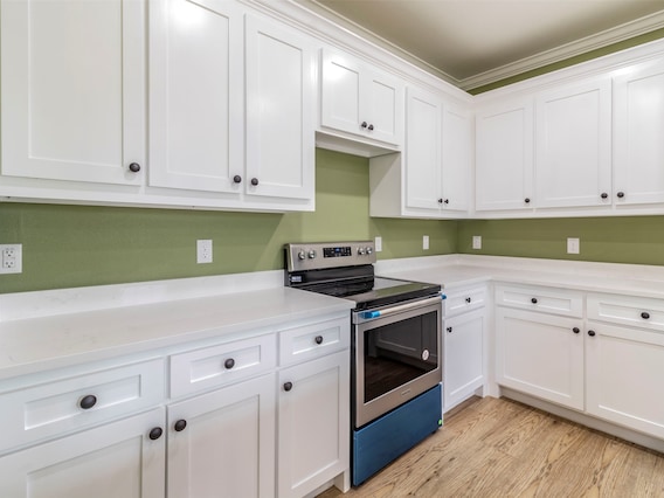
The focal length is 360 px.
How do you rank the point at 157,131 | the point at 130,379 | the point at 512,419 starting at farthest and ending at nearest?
the point at 512,419
the point at 157,131
the point at 130,379

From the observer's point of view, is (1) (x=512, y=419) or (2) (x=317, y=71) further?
(1) (x=512, y=419)

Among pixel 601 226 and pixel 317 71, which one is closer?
pixel 317 71

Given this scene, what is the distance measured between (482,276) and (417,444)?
1226 mm

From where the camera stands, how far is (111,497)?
1100 millimetres

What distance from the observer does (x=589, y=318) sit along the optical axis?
7.25 ft

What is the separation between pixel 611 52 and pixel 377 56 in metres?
1.82

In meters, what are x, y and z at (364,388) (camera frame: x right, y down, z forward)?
(0.16, 0.68, 1.76)

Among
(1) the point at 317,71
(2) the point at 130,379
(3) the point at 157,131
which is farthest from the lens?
(1) the point at 317,71

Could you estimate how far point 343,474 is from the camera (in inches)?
68.8

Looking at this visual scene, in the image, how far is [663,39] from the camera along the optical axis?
2.12 meters

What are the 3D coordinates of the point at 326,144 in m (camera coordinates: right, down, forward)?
(-0.03, -0.66, 2.29)

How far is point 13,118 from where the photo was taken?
114 cm

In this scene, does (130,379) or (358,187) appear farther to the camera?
(358,187)

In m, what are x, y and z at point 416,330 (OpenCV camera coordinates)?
(0.49, 0.47, 2.06)

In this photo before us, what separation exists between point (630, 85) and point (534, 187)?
0.80 meters

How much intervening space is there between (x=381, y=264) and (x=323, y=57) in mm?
1468

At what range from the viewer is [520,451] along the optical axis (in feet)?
6.76

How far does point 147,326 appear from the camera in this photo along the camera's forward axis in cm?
127

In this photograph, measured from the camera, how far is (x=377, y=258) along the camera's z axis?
8.96ft

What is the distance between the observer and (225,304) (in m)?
1.64

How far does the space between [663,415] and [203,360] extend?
2436mm

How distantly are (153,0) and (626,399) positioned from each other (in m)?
3.09
